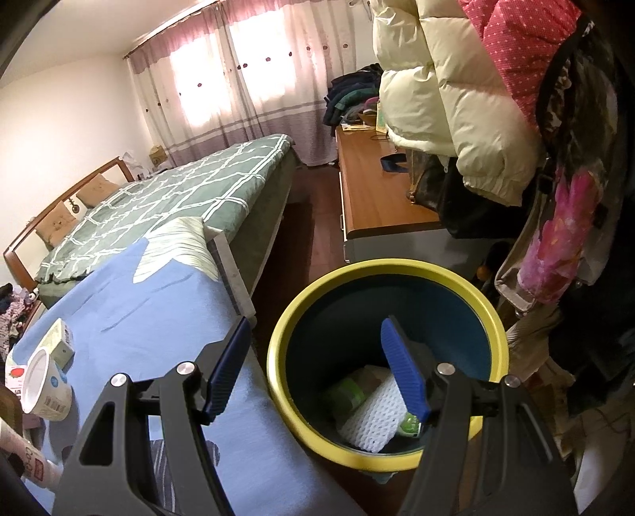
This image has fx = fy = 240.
Q1. What's the z-distance of pixel (x=275, y=60) from the camera? Reply in plain English.
A1. Roughly 204.7 centimeters from the viewpoint.

Q2. What distance is pixel (x=204, y=165) from the camera at? Reply in plain English.
A2. 170.5 centimeters from the camera.

Q3. how far away is pixel (x=117, y=182) from the camera in this shot
Reply in plain English.
A3. About 205.8 centimeters.

Q4. More than 5 centimeters between the camera and pixel (x=292, y=441)? (Y/N)
A4. Y

Q5. pixel (x=450, y=292) or pixel (x=125, y=358) nearer to camera
Reply in plain English.
A5. The nearer one is pixel (x=125, y=358).

Q6. Straight-line distance, pixel (x=292, y=441) to pixel (x=125, y=358)? Reply in plain English.
A6. Roughly 18.7 centimeters in a straight line.

Q7. How far from the camera would you say pixel (x=276, y=357) is? Reply in plain English.
A7. Depth: 21.6 centimeters.

